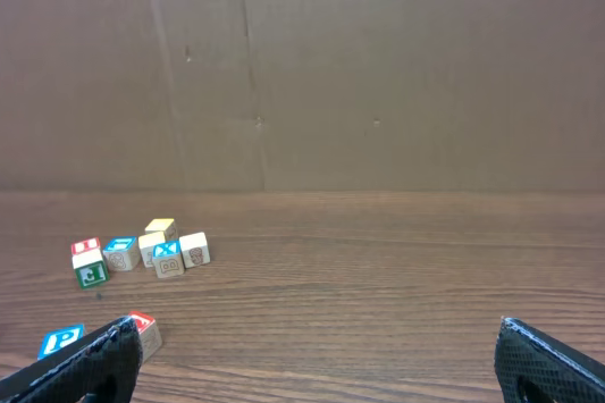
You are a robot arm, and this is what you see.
Drag the pale block seen at (153, 238) horizontally toward the nearest side edge of the frame. Which of its sides is at the front, left or right?
Answer:
left
If the gripper swept sideways toward the pale block seen at (153, 238), which of its sides, left or right, would the gripper reach last, as seen from the camera?
Answer:
left
